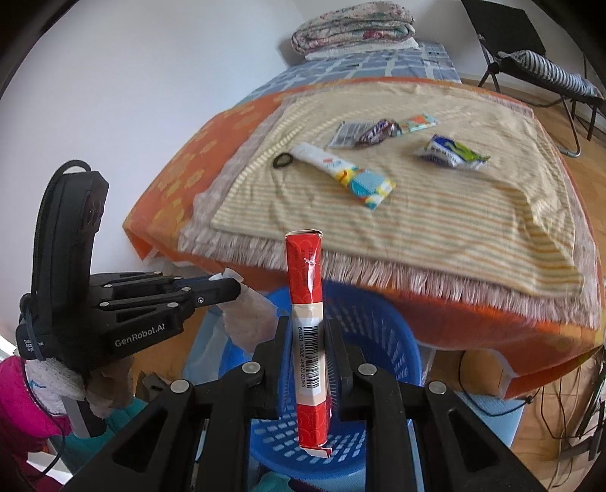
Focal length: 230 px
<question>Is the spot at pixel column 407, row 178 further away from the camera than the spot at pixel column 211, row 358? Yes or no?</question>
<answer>No</answer>
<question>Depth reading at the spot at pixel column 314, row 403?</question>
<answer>~114 mm</answer>
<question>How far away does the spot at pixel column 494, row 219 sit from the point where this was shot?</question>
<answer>~192 mm</answer>
